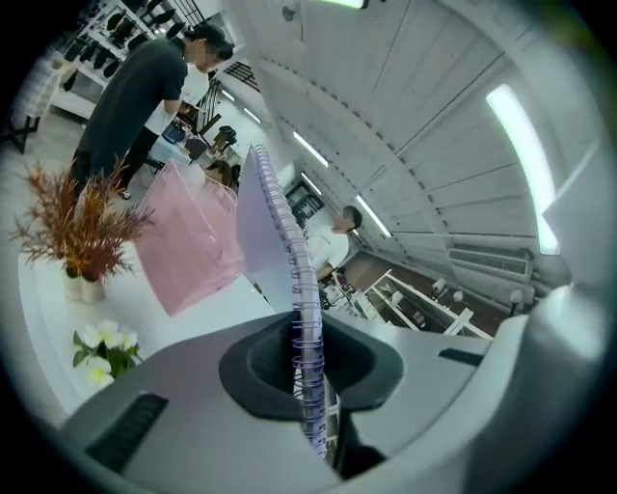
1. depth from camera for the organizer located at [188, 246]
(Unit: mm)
approximately 266 mm
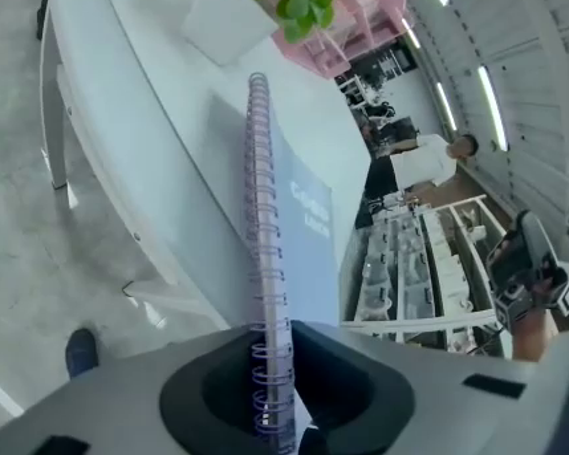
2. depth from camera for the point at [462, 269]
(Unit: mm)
approximately 1561 mm
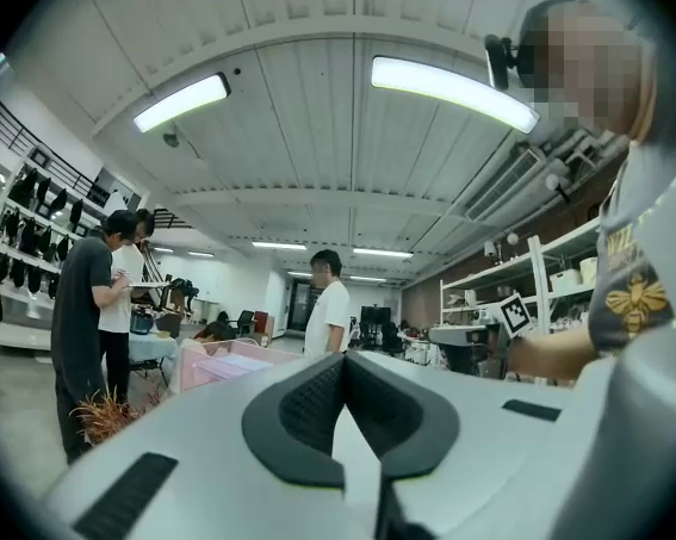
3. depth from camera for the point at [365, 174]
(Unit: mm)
approximately 2006 mm
